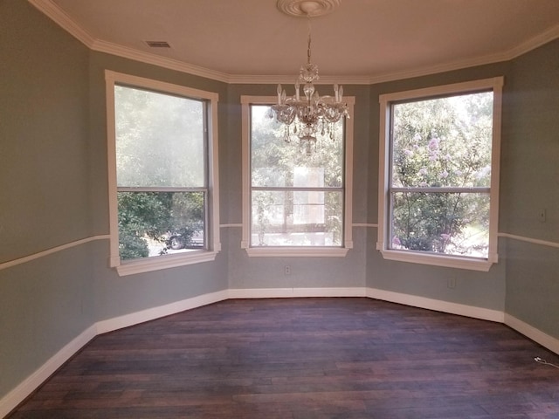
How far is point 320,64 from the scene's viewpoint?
12.5ft

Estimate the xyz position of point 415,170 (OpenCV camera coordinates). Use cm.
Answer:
(159, -45, 414)

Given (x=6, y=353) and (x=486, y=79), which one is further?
(x=486, y=79)

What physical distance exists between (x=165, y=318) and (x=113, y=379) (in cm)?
122

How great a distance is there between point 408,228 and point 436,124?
1232 mm

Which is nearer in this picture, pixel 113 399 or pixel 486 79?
pixel 113 399

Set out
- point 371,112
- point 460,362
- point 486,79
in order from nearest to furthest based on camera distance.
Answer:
point 460,362 < point 486,79 < point 371,112

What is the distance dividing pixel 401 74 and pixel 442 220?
5.73 ft

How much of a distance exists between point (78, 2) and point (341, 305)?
3786mm

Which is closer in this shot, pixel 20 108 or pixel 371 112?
pixel 20 108

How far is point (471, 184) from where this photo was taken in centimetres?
380

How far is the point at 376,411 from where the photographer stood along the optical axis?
222cm

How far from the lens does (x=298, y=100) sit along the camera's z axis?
2.37m

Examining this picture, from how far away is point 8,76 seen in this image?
2209mm

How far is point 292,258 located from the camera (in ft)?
14.6

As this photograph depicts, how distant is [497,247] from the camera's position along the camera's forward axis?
11.9 feet

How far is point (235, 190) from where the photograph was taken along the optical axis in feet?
14.2

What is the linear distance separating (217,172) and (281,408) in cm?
267

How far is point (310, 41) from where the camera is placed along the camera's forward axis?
3.17 m

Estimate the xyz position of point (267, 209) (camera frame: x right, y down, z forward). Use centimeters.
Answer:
(-15, 1, 444)

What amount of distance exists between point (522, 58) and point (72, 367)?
15.7 feet

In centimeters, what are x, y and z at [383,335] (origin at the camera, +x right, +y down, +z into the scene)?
(99, 119, 335)

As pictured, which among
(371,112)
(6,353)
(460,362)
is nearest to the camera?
(6,353)
